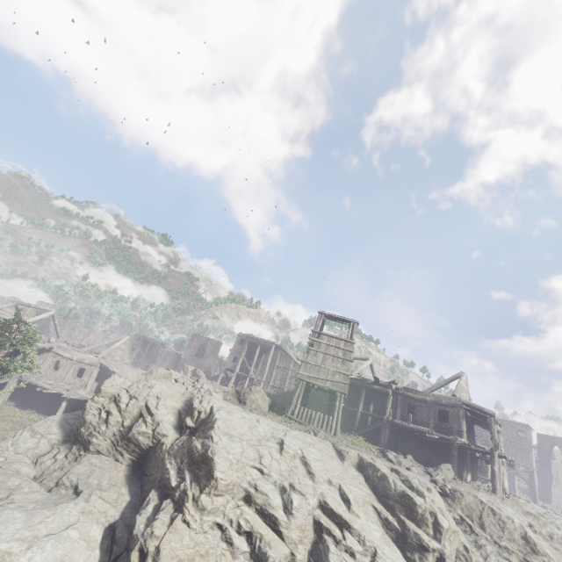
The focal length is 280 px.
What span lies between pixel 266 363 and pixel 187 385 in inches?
967

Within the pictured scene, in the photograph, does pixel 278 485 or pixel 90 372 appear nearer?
pixel 278 485

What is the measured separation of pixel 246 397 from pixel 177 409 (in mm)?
5730

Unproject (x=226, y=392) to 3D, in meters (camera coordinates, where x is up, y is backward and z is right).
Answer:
(-7.62, -19.27, -3.70)

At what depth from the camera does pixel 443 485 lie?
1424cm

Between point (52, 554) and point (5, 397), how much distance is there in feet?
72.5

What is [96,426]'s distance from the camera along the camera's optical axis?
13766mm

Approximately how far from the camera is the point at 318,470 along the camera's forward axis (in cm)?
1173

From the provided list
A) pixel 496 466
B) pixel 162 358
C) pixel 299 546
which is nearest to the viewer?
pixel 299 546

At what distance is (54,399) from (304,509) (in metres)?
26.8

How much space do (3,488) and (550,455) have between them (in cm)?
7845

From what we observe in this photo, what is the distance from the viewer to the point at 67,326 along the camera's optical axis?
170ft

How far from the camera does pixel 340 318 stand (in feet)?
73.5

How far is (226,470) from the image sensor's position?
10406 millimetres

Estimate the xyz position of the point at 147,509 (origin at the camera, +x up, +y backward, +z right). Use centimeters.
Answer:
(-826, -1015, -480)

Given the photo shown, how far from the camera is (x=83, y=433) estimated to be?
45.1ft

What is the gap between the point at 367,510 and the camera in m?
11.6

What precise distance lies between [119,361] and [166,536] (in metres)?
28.0

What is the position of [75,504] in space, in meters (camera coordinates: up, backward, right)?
(-8.49, -10.67, -7.82)

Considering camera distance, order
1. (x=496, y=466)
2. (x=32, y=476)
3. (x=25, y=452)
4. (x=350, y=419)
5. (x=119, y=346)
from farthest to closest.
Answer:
(x=119, y=346)
(x=350, y=419)
(x=496, y=466)
(x=25, y=452)
(x=32, y=476)

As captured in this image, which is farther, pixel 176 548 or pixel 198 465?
pixel 198 465

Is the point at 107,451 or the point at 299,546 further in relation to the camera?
the point at 107,451

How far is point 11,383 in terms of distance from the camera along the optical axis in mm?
24031
